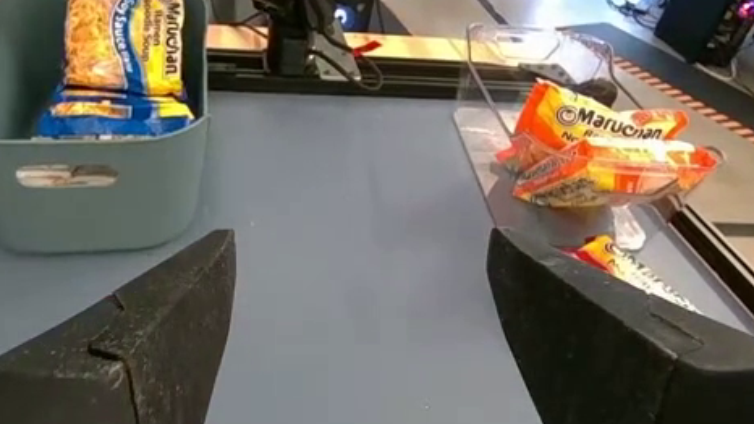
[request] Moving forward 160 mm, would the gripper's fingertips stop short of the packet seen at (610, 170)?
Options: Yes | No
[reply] Yes
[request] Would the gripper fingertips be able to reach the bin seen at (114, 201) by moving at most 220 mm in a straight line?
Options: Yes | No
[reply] No
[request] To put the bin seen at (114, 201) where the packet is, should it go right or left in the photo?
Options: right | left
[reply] right
